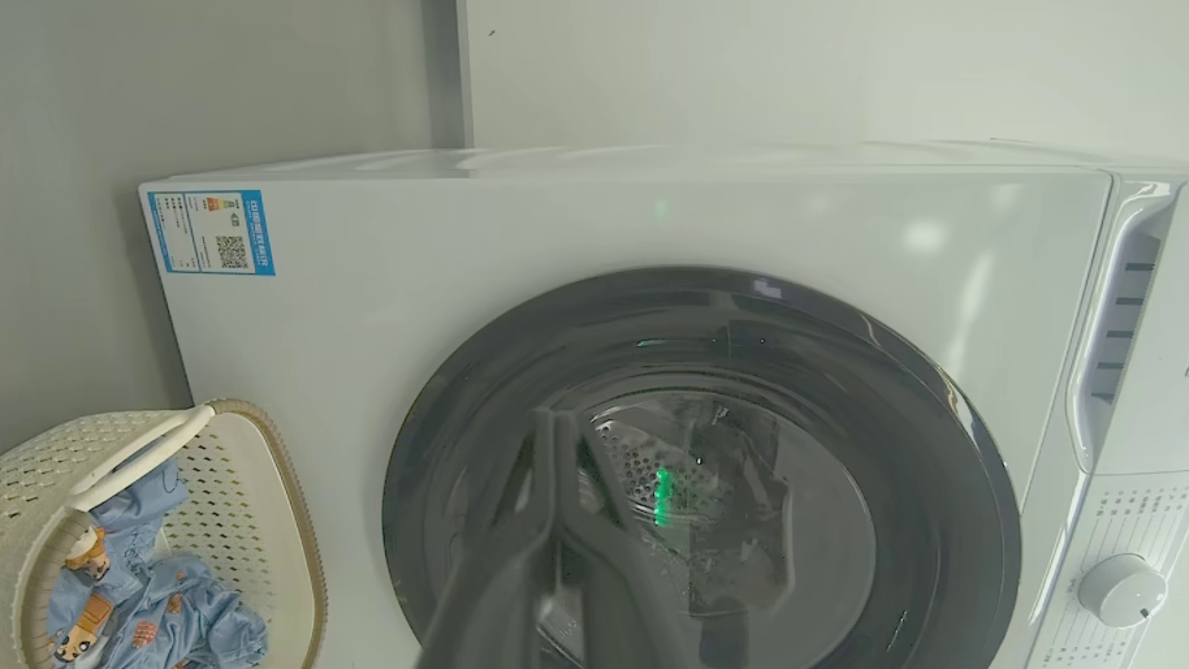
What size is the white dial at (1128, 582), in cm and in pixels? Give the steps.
Physical span ≈ 4.8 cm
Opposite edges: (1096, 616), (1147, 562)
Apparent span = sqrt((1147 - 1096)^2 + (616 - 562)^2) = 74 px
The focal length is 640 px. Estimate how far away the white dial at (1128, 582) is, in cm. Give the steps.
Depth = focal length * physical span / apparent span = 640 * 4.8 / 74 = 41.5 cm
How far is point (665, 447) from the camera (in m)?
0.463
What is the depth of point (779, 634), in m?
0.463
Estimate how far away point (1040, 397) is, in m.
0.388
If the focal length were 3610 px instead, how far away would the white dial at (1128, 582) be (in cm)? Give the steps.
Depth = focal length * physical span / apparent span = 3610 * 4.8 / 74 = 234.2 cm
